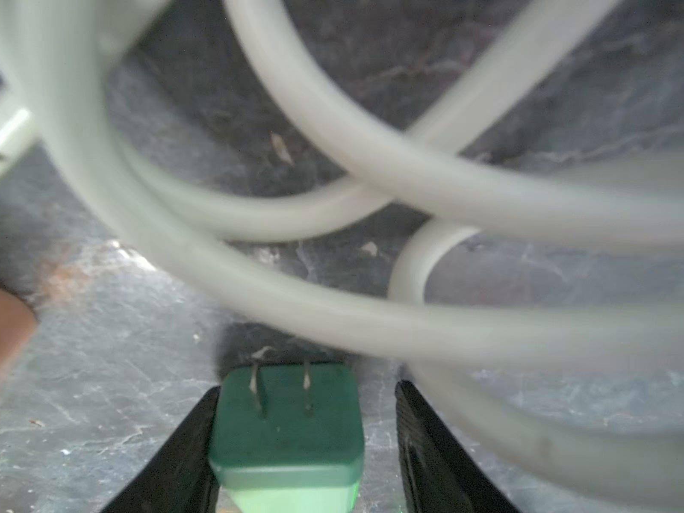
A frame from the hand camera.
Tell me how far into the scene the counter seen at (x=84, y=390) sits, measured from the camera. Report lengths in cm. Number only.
9.5
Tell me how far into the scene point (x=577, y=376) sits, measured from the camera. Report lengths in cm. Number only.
11.4
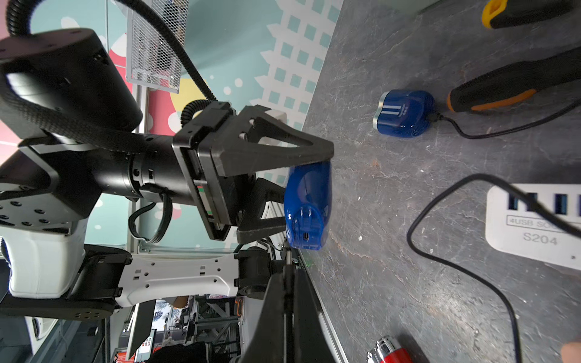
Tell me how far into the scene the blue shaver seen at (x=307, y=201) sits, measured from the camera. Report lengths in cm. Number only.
13.4
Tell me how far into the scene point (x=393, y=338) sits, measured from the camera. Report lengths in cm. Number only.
23.4
